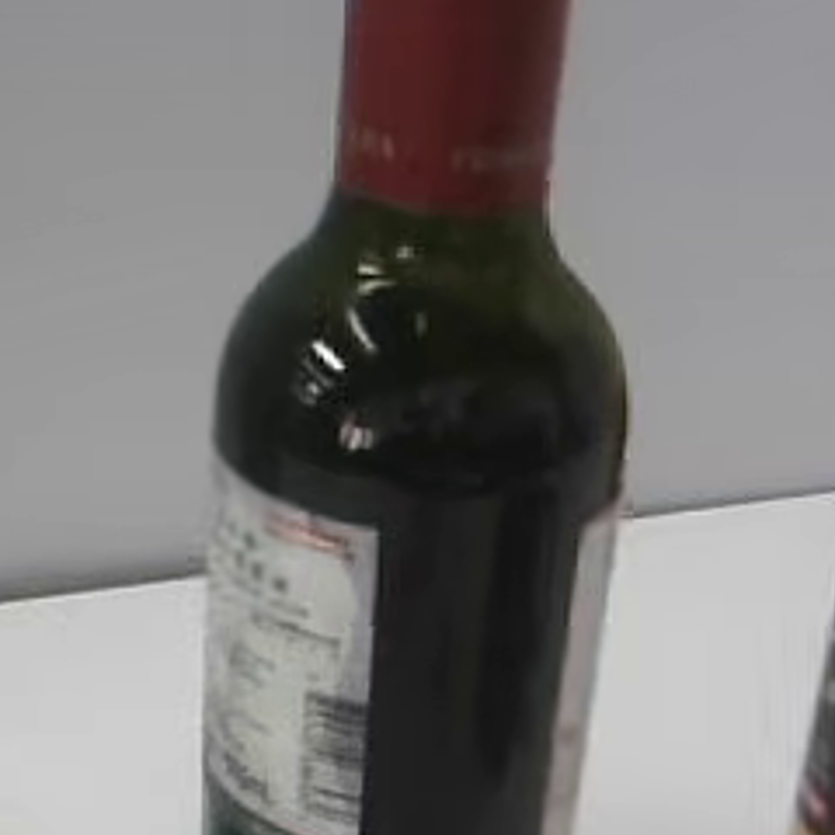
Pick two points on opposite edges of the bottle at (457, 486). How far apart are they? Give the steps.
True size ≈ 5.6 cm
Edges: (217, 476), (616, 493)
Size in the image = √((616 - 217)² + (493 - 476)²) = 399 px
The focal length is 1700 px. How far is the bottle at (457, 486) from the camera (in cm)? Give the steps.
Depth = focal length × true size / size in the image = 1700 × 5.6 / 399 = 23.9 cm
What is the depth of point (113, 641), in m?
0.43
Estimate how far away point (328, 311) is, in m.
0.23
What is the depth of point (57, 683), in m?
0.41
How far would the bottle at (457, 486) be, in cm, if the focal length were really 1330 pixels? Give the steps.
Depth = focal length × true size / size in the image = 1330 × 5.6 / 399 = 18.7 cm
